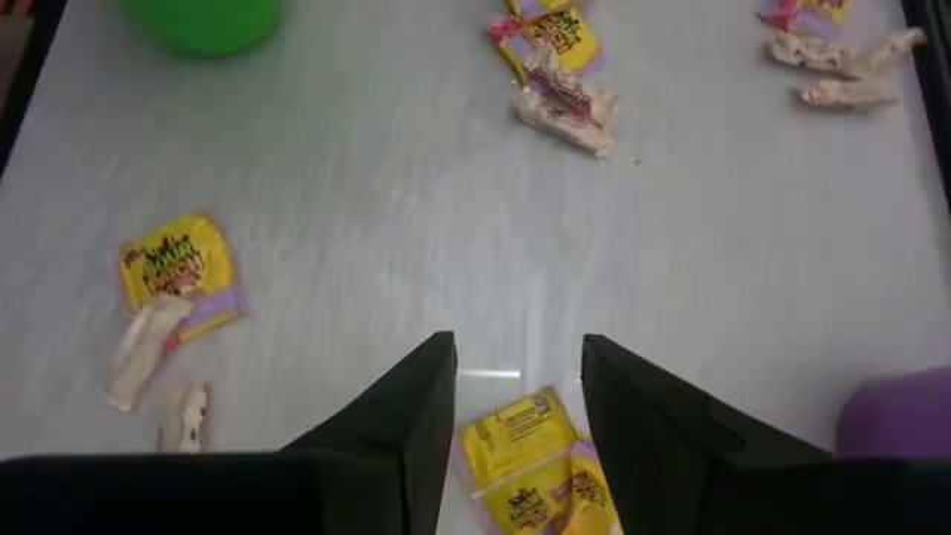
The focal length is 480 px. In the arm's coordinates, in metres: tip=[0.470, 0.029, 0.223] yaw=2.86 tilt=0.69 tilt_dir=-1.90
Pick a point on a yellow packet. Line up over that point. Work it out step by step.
Yellow packet: at (519, 445)
Going straight down, the gripper lands at: (480, 407)
Gap right in the image ≈ 0.025 m
Gap up in the image ≈ -0.024 m
Image right, in the arm's axes = (cos(yaw), sin(yaw)) = (cos(2.86), sin(2.86)) = (-0.961, 0.278)
Image up, in the arm's axes = (-sin(yaw), cos(yaw)) = (-0.278, -0.961)
Move = gap right × image right + gap up × image up = 0.025 × (-0.961, 0.278) + (-0.024) × (-0.278, -0.961) = (-0.017, 0.030) m
Target = tip + move = (0.470, 0.029) + (-0.017, 0.030) = (0.453, 0.059) m
Distance to move = √((-0.017)² + 0.030²) = 0.034 m
Lined up before moving (within 0.02 m)? 0.034 ≥ 0.02, so no
